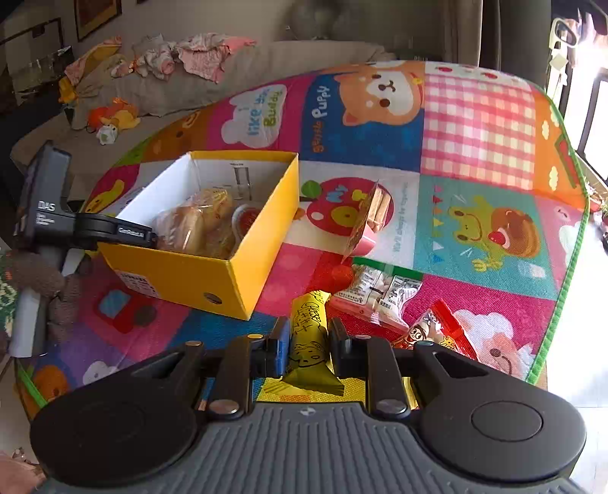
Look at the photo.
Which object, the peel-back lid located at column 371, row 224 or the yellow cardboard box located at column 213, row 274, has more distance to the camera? peel-back lid
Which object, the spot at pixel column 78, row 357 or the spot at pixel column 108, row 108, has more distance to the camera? spot at pixel column 108, row 108
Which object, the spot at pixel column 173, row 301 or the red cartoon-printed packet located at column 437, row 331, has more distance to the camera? spot at pixel column 173, row 301
